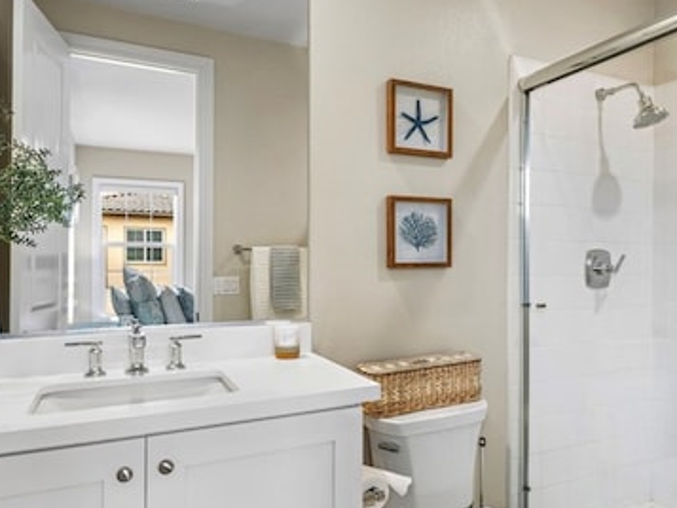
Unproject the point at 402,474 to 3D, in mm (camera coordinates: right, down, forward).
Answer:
(209, 702, 1801)

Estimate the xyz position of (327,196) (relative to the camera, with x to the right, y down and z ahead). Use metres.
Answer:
(-0.03, -0.19, 1.95)

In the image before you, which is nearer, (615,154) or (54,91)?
(54,91)

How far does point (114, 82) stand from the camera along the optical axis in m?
1.76

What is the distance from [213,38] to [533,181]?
49.8 inches

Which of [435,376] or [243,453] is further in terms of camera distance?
[435,376]

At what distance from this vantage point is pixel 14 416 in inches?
48.2

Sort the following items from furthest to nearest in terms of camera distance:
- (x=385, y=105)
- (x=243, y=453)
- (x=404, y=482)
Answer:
(x=385, y=105), (x=404, y=482), (x=243, y=453)

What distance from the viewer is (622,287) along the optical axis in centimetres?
232

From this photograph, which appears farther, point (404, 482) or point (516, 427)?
point (516, 427)

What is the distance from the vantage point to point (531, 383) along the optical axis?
7.29 feet

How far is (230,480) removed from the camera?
1.24 m

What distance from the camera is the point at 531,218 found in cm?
224

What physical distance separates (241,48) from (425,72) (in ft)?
2.14

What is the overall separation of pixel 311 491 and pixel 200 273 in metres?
0.78

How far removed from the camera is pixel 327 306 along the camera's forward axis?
195 cm

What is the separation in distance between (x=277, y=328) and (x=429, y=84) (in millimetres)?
1039

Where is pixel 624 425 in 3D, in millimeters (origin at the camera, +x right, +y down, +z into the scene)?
(1234, 741, 2315)

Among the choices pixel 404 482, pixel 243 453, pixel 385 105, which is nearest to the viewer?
pixel 243 453

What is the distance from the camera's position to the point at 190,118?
182 centimetres

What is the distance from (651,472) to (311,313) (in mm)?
1646

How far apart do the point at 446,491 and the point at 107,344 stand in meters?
1.12

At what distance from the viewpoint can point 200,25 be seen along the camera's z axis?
184 cm
